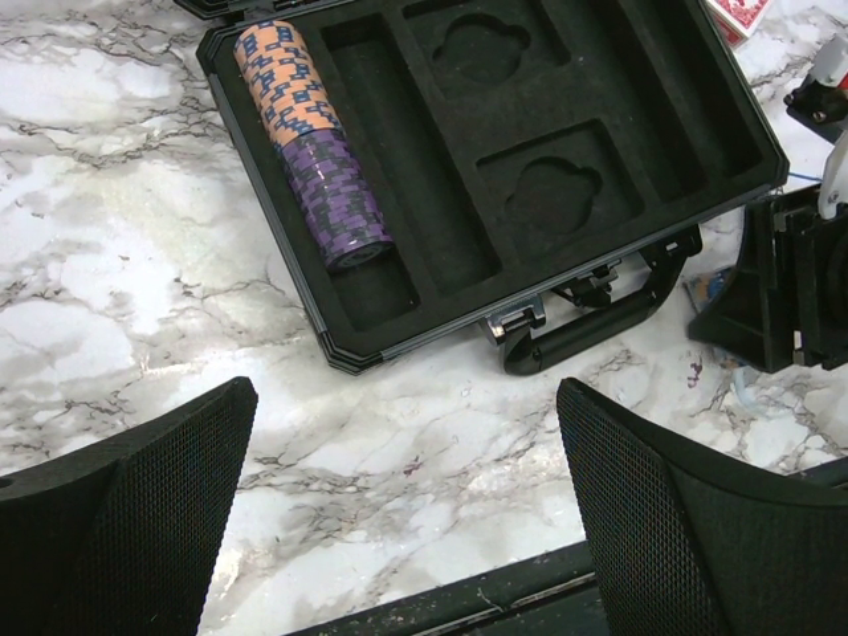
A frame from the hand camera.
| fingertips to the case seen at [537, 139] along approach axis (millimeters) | 208 |
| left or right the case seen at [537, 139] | right |
